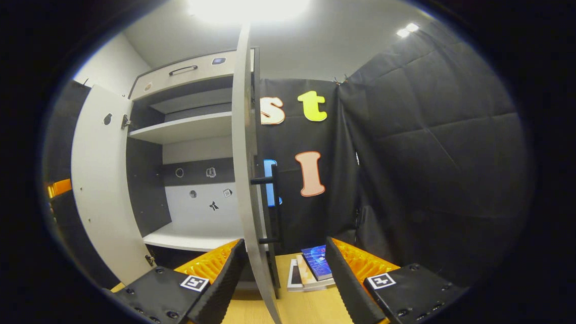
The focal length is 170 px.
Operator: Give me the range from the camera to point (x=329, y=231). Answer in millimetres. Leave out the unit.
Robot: 1004
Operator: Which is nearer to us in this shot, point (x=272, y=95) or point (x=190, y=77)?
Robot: point (x=190, y=77)
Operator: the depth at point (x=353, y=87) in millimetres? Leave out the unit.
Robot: 944
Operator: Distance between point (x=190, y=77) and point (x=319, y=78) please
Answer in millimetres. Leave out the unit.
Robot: 1090
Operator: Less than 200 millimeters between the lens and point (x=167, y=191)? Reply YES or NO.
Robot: NO.
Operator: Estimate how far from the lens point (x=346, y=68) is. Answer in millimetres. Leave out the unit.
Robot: 1184
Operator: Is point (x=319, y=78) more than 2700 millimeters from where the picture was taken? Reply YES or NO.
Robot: NO.
